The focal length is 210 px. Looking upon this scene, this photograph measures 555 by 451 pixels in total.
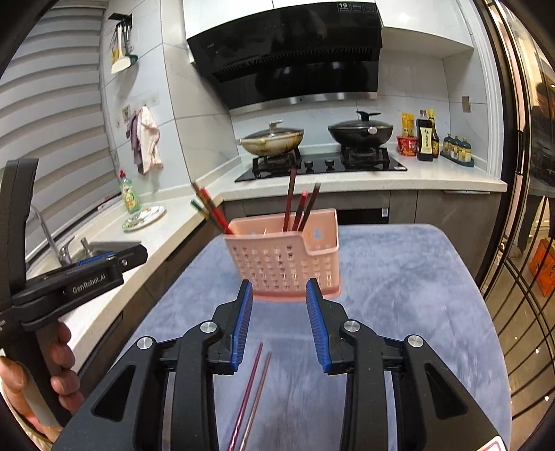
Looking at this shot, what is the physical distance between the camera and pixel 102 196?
0.851m

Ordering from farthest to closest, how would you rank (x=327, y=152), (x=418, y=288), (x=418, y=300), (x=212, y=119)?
1. (x=327, y=152)
2. (x=212, y=119)
3. (x=418, y=288)
4. (x=418, y=300)

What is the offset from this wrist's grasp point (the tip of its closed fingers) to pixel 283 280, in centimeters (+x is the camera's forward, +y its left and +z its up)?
(23.7, -0.7, -4.5)

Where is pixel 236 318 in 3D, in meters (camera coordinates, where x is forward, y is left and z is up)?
(0.087, 0.018, -0.037)

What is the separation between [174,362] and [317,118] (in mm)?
1335

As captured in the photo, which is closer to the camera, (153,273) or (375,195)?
(153,273)

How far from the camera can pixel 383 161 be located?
862mm

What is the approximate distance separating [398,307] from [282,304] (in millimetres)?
209

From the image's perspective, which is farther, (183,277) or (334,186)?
(334,186)

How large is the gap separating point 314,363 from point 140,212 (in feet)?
2.905

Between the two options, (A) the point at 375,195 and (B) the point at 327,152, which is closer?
(A) the point at 375,195

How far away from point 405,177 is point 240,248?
2.233 feet

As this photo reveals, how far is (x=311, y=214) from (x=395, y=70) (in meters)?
1.245

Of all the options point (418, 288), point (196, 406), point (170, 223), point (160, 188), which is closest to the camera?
point (196, 406)

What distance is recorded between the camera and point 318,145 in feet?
4.035

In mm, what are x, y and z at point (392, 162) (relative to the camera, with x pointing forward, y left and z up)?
(852, -524, 323)

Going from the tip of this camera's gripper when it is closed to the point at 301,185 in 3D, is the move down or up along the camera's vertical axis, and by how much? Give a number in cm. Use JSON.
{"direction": "up", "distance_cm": 21.4}

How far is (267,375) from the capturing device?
0.261 metres

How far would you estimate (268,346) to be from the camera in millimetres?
308

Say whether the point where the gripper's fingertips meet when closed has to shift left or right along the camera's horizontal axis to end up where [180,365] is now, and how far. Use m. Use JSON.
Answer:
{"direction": "left", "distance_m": 0.034}

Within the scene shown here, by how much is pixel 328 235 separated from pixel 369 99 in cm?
112.3

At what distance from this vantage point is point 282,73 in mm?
917

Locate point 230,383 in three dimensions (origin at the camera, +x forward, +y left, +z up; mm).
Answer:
(255, 71, -221)

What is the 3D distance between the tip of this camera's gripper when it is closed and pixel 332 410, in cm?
20.9

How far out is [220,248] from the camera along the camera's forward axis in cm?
60.3

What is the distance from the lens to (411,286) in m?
0.342

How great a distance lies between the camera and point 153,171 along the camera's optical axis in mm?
888
